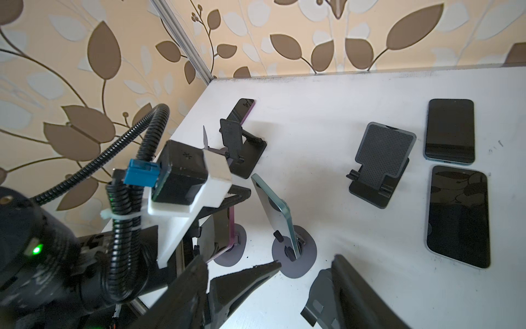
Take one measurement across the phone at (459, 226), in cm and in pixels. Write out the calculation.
Actual size ≈ 14.6 cm
Edges: (457, 260), (463, 169)
Apparent size = √((463 - 457)² + (260 - 169)²) = 91 px
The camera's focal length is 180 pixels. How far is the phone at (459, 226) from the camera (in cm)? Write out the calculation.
Distance from the camera = focal length × actual size / apparent size = 180 × 14.6 / 91 = 28.9 cm
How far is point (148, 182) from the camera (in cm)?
12.9
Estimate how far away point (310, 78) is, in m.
0.602
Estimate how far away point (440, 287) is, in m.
0.263
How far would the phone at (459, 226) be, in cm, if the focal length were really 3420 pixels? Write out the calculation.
Distance from the camera = focal length × actual size / apparent size = 3420 × 14.6 / 91 = 548.7 cm
